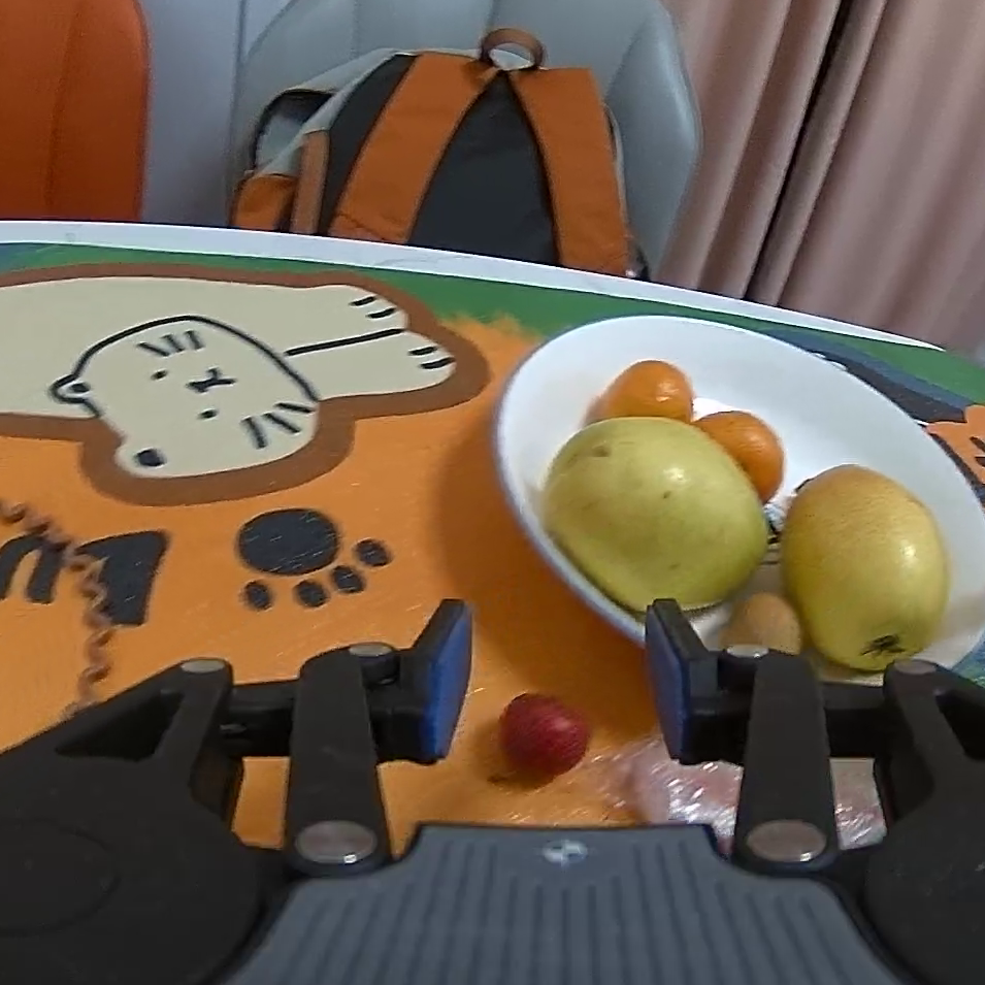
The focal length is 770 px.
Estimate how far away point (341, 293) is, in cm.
39.0
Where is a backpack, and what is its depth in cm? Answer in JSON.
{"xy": [467, 161], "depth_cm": 64.7}
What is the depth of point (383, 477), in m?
0.293
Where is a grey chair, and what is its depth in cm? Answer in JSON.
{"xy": [467, 6], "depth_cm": 73.1}
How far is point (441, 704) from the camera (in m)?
0.105
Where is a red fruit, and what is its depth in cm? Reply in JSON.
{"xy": [545, 735], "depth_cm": 20.0}
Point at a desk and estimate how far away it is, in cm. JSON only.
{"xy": [2, 625], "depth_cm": 19.6}
